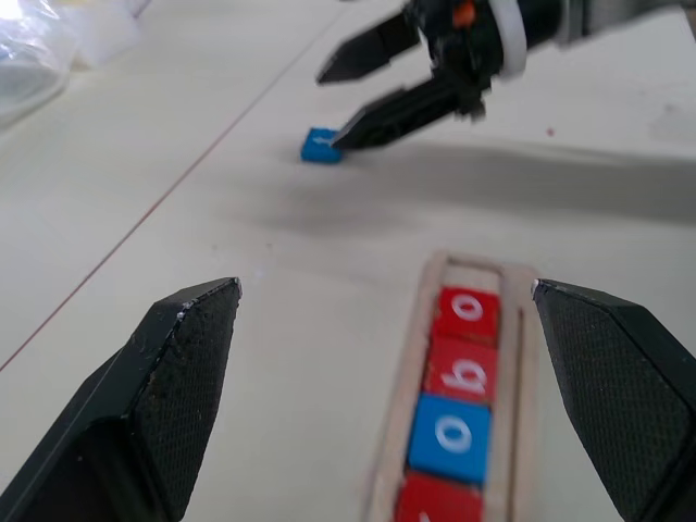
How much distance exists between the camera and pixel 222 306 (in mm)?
90

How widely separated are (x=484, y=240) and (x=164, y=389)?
0.743 feet

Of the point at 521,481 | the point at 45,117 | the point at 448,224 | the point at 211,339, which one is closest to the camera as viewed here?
the point at 211,339

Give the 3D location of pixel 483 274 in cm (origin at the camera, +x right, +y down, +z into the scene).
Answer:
(7.7, 0.6, 24.2)

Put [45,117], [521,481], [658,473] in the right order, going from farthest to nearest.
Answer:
[45,117], [521,481], [658,473]

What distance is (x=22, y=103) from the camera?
374 millimetres

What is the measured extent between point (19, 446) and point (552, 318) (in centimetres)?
22.2

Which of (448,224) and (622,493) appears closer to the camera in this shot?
(622,493)

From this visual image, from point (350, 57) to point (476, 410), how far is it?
0.220 meters

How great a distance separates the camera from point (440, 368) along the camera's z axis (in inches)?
7.73

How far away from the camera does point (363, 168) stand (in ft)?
1.015

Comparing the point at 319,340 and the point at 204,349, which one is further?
the point at 319,340

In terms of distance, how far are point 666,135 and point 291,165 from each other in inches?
11.42

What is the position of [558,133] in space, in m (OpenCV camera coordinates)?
(0.164, -0.102, 0.330)

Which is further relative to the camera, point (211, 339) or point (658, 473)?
point (211, 339)

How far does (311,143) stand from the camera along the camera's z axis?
31.4cm

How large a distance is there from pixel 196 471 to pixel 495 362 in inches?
6.11

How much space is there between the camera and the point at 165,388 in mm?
65

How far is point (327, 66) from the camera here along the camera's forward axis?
275 mm

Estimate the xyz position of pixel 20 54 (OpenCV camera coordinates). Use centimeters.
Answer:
(-29.0, -18.5, 37.2)

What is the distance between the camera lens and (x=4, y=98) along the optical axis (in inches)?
14.21

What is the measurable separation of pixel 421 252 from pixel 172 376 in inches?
7.96

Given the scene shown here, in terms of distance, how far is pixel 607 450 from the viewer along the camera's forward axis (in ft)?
0.239
